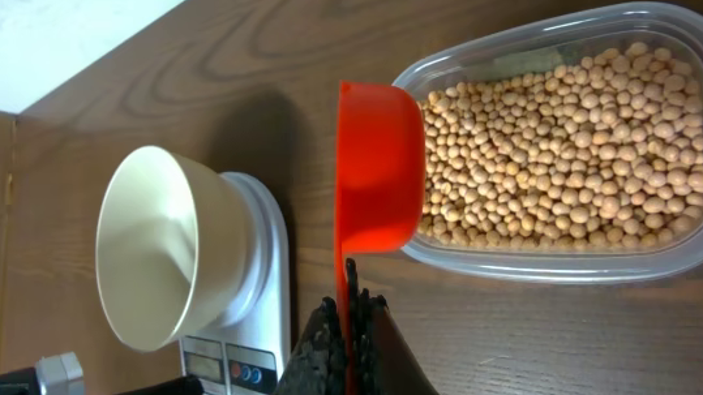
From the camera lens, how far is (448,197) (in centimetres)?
24.1

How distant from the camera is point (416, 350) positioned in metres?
0.305

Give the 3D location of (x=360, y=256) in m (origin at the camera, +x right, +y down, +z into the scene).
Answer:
(0.007, 0.046, 0.338)

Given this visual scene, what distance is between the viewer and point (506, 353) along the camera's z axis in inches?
10.59

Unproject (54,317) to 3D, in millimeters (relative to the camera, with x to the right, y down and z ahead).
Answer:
(-504, 204, 700)

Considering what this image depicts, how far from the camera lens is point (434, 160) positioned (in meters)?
0.247

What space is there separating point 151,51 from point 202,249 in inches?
15.42

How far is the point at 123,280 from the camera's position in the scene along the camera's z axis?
1.291 feet

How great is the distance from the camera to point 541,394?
0.839 feet

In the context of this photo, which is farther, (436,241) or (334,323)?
(436,241)

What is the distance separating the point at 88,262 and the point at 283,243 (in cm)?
44.0

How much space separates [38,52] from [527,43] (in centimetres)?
73.7

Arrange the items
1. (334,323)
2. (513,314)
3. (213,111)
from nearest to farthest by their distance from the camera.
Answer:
(334,323), (513,314), (213,111)

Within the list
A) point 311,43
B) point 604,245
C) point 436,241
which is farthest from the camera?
point 311,43

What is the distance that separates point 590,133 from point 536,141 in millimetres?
24

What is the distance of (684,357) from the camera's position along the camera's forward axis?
21.9cm

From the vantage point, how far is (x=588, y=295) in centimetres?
24.5

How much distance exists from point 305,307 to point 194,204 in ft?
0.441

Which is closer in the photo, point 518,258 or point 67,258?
point 518,258

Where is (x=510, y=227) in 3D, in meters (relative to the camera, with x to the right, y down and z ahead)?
(0.081, 0.015, 0.217)

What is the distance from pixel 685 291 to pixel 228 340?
0.346m

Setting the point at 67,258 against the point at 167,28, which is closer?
the point at 167,28

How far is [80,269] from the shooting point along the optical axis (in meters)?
0.651
